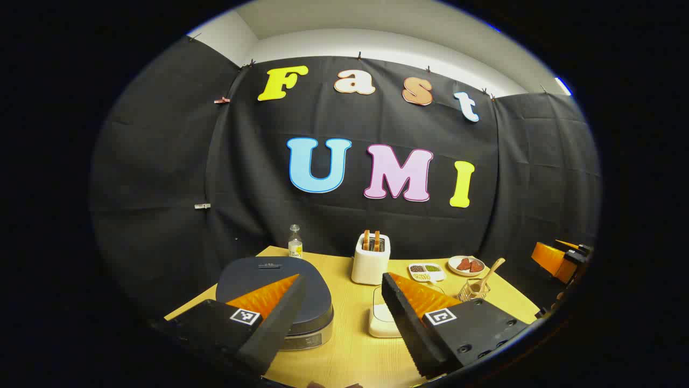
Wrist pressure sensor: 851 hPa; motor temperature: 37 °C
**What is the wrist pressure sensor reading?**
The wrist pressure sensor reads 851 hPa.

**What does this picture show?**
A fisheye view of a robot gripper over a wooden table with a toaster, a dark rounded appliance and some food, in front of a black curtain decorated with colorful letters.

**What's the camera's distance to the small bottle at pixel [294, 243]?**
about 68.7cm

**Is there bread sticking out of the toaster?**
Yes, there is.

